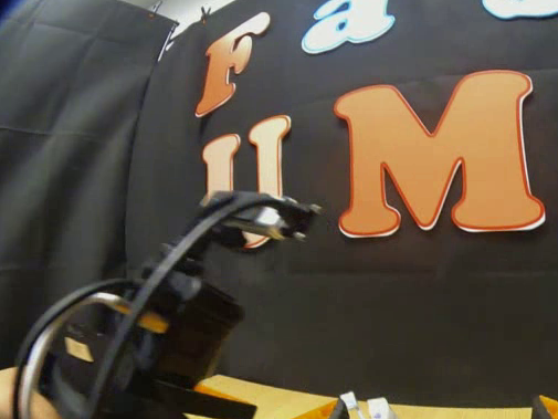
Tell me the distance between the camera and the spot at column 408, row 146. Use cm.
54.6
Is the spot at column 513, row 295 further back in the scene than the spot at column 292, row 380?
no
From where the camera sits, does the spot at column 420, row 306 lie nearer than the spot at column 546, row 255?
no
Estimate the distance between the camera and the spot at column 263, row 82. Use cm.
80.3
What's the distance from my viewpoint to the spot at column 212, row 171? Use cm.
88.4
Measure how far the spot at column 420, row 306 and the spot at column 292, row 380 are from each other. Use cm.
37.7
